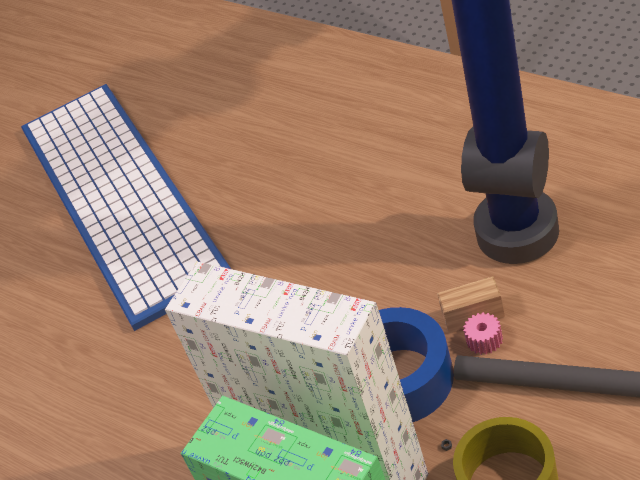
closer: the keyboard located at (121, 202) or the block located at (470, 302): The block.
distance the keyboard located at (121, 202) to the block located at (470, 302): 1.6 ft.
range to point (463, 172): 4.4 ft.
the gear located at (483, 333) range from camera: 4.3 ft.
